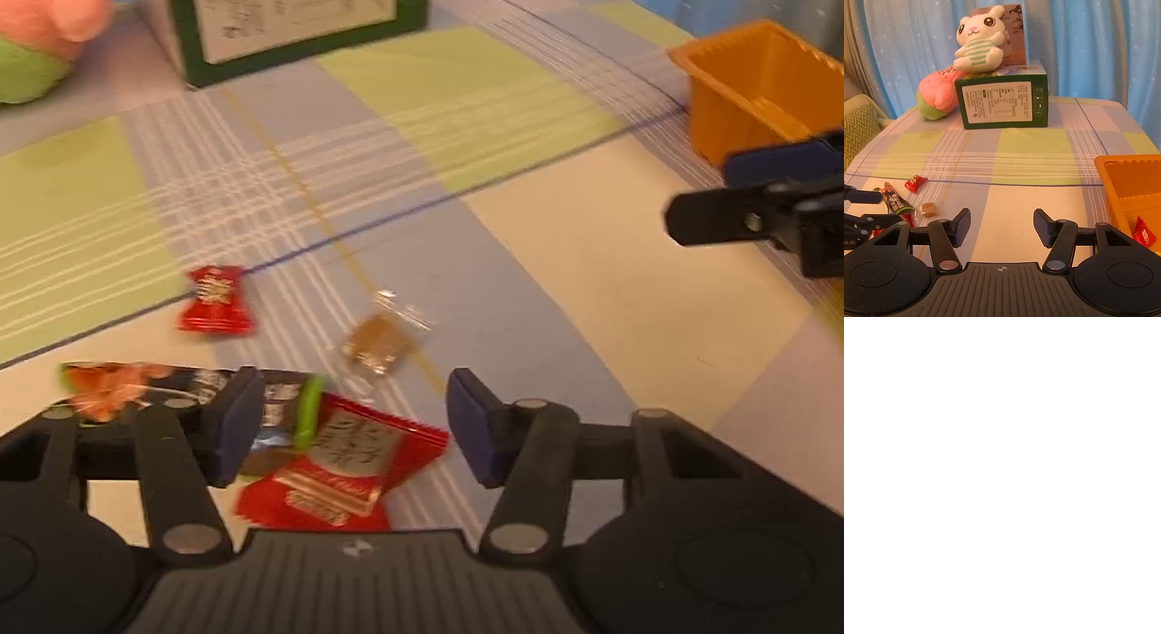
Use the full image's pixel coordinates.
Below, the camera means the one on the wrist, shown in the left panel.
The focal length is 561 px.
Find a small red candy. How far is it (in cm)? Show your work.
Pixel: (214, 301)
Opposite edges: (216, 265), (216, 336)
Apparent size = 336 - 265 = 71 px
Actual size ≈ 3.1 cm
Depth = focal length * actual size / apparent size = 561 * 3.1 / 71 = 24.5 cm
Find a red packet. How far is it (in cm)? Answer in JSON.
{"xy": [348, 466], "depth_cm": 16.1}
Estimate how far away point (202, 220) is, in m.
0.28
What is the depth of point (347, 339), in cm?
22.4
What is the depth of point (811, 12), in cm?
76.1
